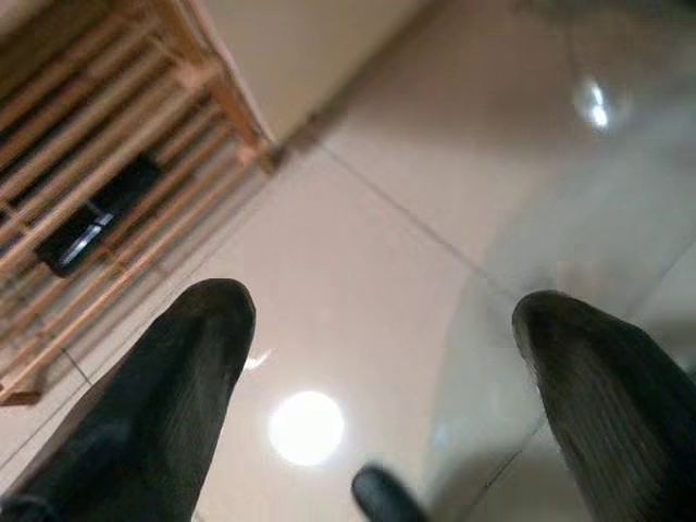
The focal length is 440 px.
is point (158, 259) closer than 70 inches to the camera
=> yes
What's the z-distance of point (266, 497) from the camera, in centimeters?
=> 63.8 centimeters
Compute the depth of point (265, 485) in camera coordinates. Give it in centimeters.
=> 64.4 centimeters
